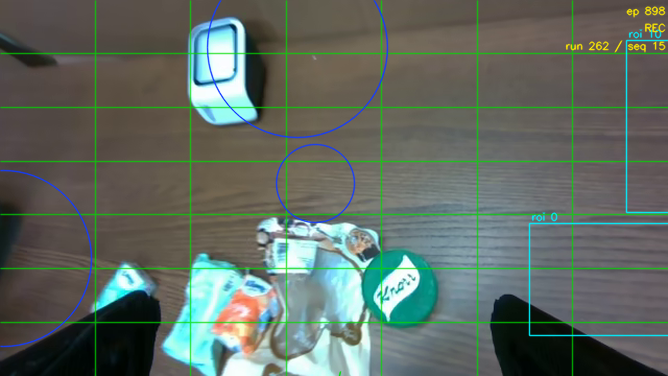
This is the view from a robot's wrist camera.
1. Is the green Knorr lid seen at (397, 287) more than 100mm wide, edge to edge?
no
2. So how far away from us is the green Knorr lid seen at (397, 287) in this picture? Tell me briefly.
The range from the camera to the green Knorr lid seen at (397, 287) is 290mm.
